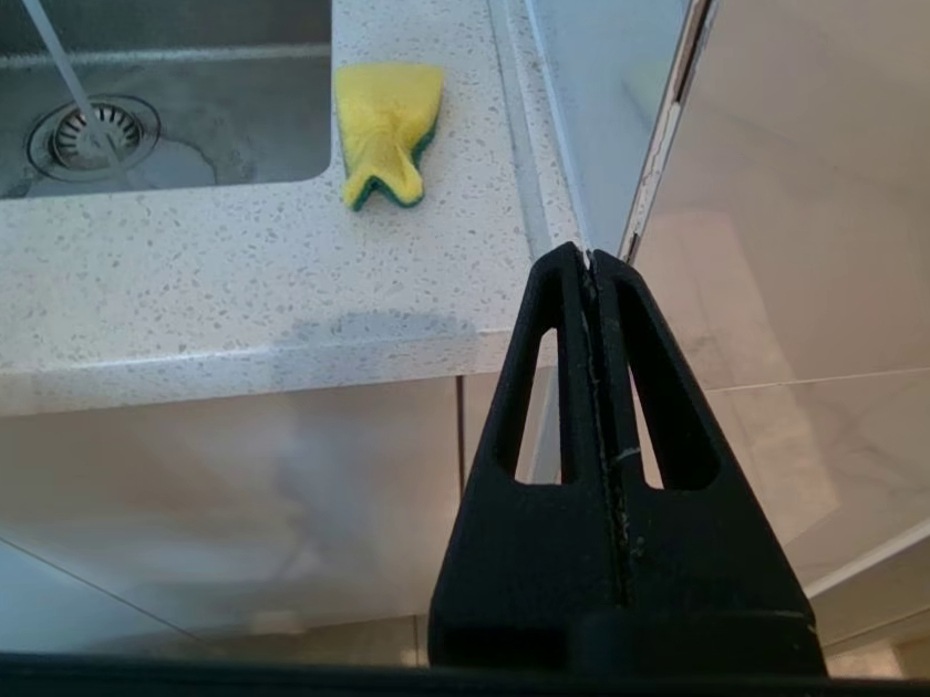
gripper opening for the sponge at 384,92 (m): 0.048
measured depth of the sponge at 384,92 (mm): 386
